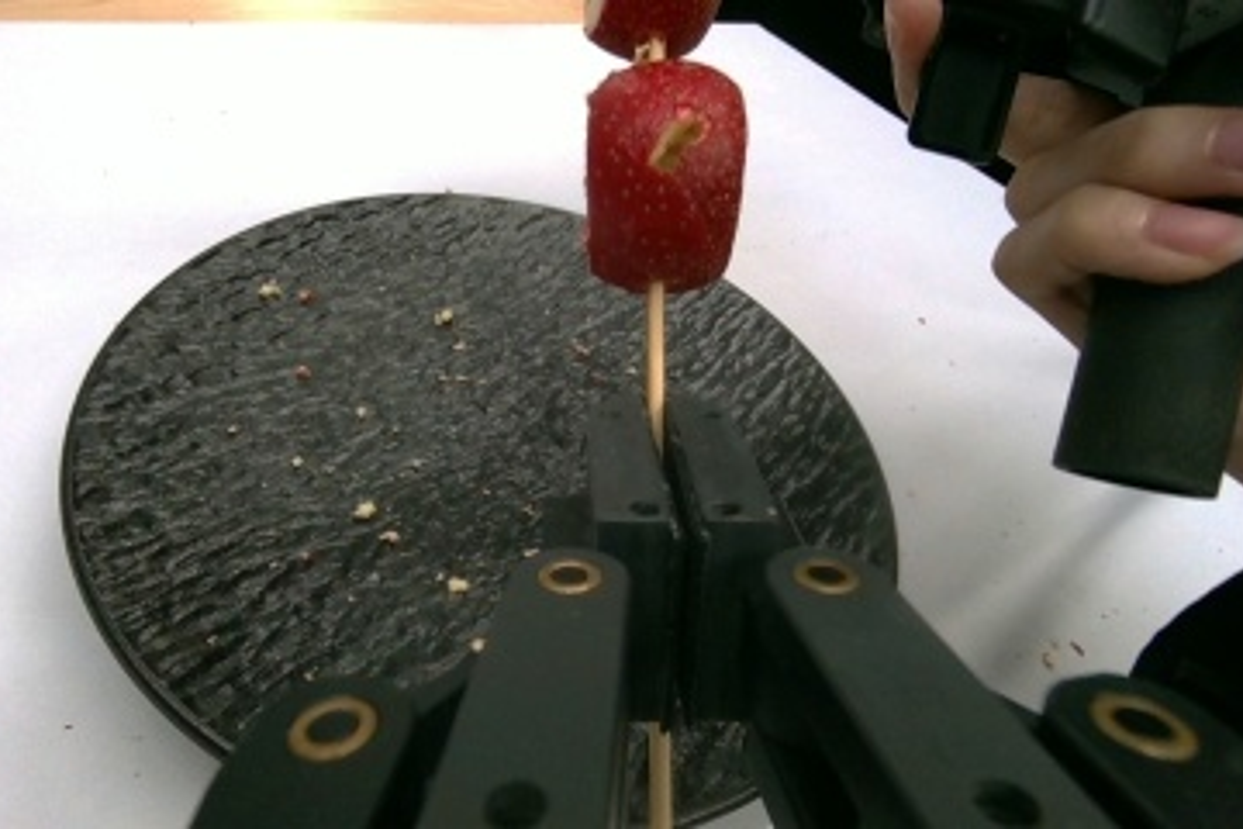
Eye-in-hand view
Which way should the round black textured plate located at (371, 360) slide to reach the nearer side edge of the photo, left or right? Left.
Between the round black textured plate located at (371, 360) and the image centre, which has the smaller pixel x-coordinate, the centre or the object? The object.
